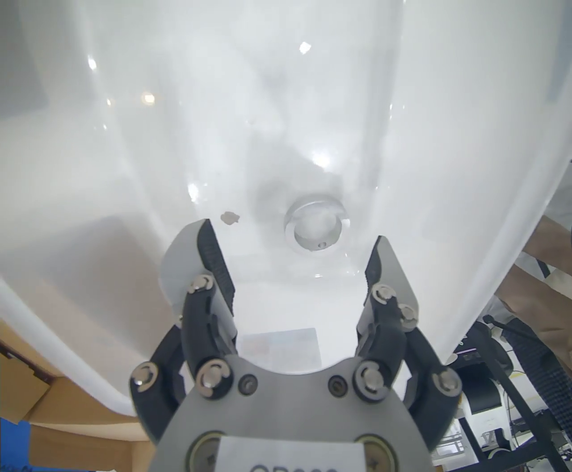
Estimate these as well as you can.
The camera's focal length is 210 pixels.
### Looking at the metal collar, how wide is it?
5.2 cm

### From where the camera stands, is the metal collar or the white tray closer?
the white tray

